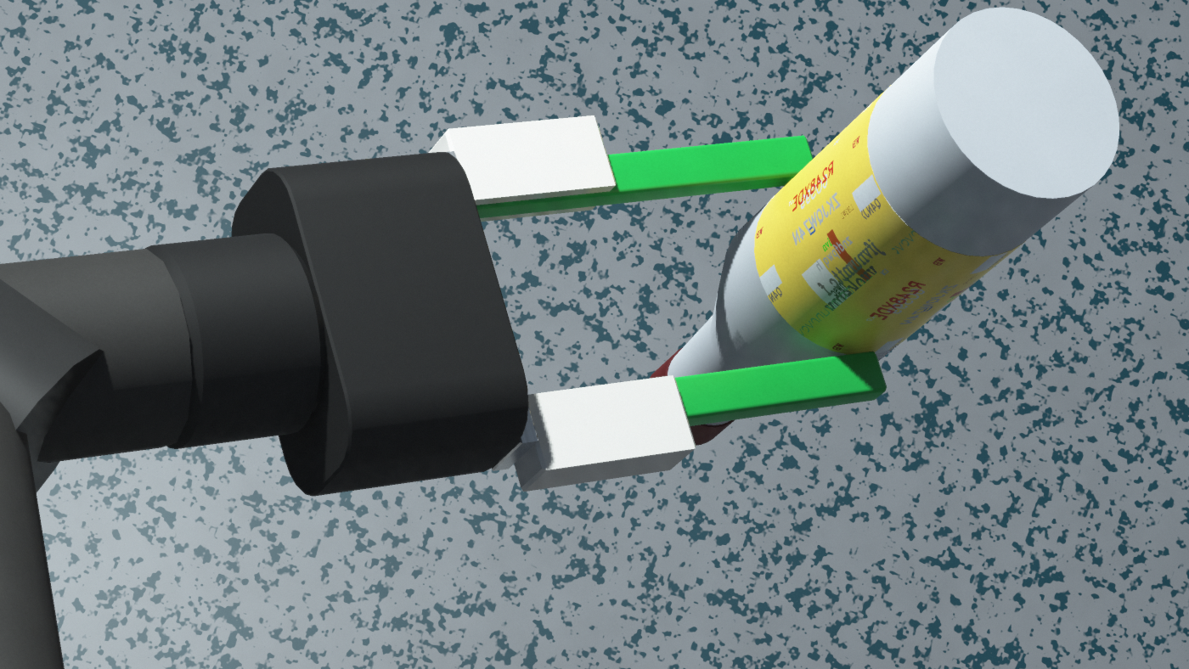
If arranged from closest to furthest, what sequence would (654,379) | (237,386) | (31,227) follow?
(237,386) → (654,379) → (31,227)

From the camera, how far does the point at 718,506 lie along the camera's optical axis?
2.410 metres

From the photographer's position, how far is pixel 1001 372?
2.456 metres

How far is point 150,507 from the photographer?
237.6 centimetres

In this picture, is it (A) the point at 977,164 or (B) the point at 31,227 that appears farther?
(B) the point at 31,227

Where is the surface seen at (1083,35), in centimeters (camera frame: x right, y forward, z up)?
(35.0, 253.5, 21.4)

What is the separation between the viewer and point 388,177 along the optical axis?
3.318 feet

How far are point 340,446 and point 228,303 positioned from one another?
0.051 m

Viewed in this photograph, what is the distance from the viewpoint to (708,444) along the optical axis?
242.2 cm

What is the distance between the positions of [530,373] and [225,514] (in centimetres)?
23.0

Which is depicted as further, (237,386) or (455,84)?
(455,84)

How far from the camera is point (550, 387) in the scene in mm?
2424

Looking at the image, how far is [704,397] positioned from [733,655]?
1347 millimetres

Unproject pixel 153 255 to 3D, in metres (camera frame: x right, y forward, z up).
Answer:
(-0.122, 0.979, 0.022)

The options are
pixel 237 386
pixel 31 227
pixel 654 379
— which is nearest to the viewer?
pixel 237 386

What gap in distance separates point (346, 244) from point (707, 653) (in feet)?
4.633

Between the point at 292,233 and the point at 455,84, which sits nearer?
the point at 292,233

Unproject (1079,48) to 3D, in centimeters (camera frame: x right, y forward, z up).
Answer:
(13.9, 101.5, 8.2)

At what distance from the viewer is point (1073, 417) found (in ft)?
8.041

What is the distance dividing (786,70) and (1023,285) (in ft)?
0.742

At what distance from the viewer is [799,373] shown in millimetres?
1067

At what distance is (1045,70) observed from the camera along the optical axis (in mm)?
1006
